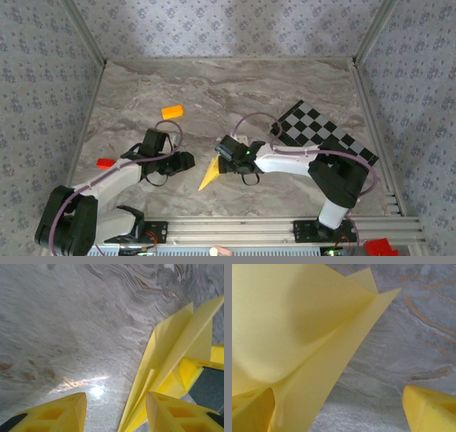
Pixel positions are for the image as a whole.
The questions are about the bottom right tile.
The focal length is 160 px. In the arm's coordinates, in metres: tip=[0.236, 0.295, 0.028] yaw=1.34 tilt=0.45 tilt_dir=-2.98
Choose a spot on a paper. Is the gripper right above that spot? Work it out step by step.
Paper: pixel (287, 317)
Going straight down, the gripper lands at: (341, 387)
Error right in the picture ≈ -0.035 m
Error up in the picture ≈ 0.046 m
Picture right, in the arm's axes = (cos(yaw), sin(yaw)) = (cos(1.34), sin(1.34)) = (0.229, 0.973)
Picture up, in the arm's axes = (-sin(yaw), cos(yaw)) = (-0.973, 0.229)
Move = error right * picture right + error up * picture up = -0.035 * (0.229, 0.973) + 0.046 * (-0.973, 0.229) = (-0.053, -0.024) m
New position = tip + move = (0.236, 0.295) + (-0.053, -0.024) = (0.183, 0.271) m
Distance to move = sqrt((-0.053)^2 + (-0.024)^2) = 0.058 m
Lined up (within 0.02 m)? 0.058 >= 0.02, so no
